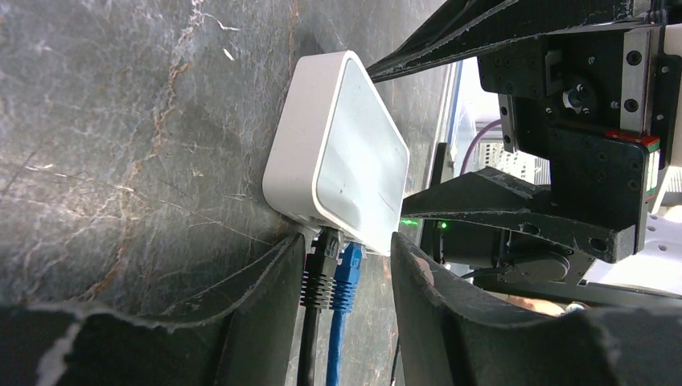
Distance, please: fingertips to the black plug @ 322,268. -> 16mm
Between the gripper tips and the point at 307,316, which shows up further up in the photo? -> the gripper tips
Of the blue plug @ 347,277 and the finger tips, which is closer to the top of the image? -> the finger tips
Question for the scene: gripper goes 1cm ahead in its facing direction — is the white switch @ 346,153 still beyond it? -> yes
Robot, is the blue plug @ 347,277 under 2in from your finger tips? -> yes
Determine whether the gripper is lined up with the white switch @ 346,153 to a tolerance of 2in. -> yes
